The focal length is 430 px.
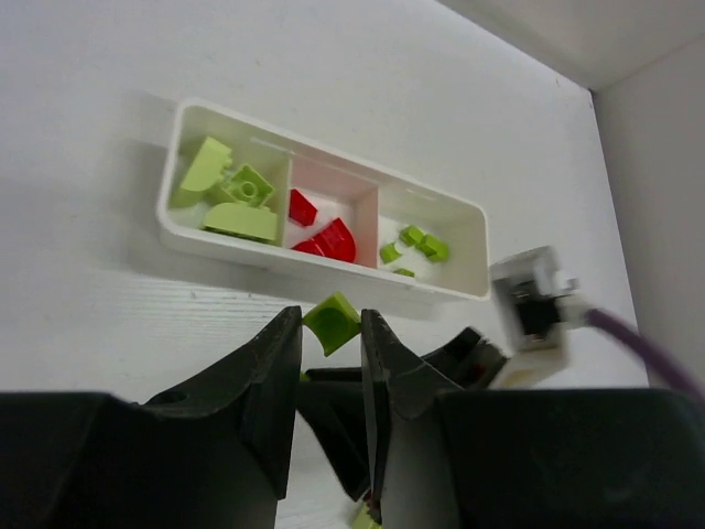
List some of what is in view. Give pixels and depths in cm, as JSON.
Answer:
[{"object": "green lego", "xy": [332, 320], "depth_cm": 15.1}, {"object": "tray", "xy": [332, 266], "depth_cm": 31.1}]

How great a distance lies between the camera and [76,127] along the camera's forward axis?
296 millimetres

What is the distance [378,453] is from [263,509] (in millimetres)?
25

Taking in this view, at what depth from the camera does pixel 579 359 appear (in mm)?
565

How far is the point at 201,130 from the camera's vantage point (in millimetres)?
305

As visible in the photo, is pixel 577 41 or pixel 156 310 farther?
pixel 577 41

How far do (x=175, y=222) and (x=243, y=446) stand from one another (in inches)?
11.04

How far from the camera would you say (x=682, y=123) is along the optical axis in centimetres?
69.0

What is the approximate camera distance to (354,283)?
388mm

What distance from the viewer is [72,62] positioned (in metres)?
0.304

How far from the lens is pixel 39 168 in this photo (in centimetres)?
27.9

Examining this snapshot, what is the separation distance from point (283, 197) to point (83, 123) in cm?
14.7

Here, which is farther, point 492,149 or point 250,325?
point 492,149

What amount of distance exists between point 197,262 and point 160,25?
0.199 metres

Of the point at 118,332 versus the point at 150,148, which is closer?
the point at 118,332

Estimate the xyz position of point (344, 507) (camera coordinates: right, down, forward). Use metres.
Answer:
(-0.009, 0.189, 0.341)

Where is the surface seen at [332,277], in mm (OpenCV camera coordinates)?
(-19, 5, 362)

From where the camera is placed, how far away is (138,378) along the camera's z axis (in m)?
0.283
